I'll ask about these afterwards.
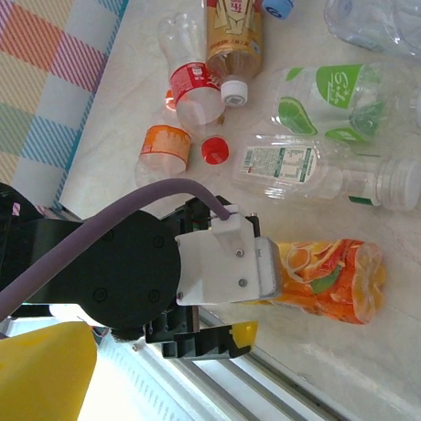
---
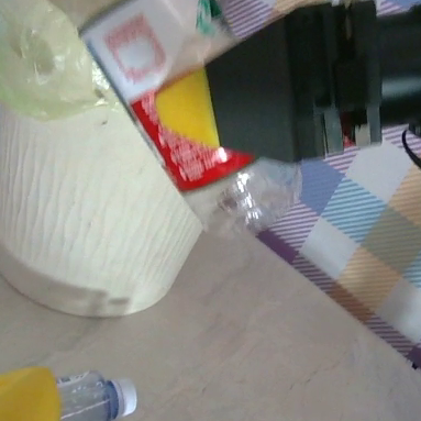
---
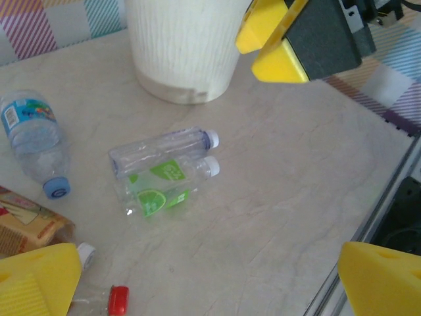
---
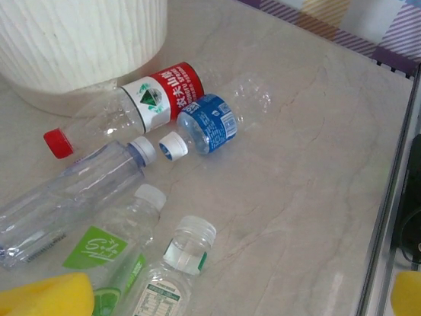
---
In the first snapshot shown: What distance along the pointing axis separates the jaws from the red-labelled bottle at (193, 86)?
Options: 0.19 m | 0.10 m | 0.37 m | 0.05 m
0.37 m

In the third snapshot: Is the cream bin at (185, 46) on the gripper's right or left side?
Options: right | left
left

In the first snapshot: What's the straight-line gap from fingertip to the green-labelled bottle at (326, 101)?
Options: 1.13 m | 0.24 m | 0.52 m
0.24 m

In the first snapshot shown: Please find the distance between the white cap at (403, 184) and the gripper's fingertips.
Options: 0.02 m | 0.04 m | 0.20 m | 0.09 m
0.20 m

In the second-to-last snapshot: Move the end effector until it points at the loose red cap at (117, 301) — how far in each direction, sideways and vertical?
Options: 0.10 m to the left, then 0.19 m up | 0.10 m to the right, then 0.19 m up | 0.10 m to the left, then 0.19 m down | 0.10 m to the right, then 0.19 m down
0.10 m to the left, then 0.19 m down

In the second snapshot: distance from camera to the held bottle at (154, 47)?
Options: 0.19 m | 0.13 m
0.19 m

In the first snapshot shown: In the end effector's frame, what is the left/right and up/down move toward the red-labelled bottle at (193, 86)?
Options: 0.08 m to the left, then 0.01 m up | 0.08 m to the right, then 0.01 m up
0.08 m to the left, then 0.01 m up

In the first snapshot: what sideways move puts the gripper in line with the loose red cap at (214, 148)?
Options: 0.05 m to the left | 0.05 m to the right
0.05 m to the left

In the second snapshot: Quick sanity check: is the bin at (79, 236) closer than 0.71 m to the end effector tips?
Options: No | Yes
Yes

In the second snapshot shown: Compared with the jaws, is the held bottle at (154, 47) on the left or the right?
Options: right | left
left

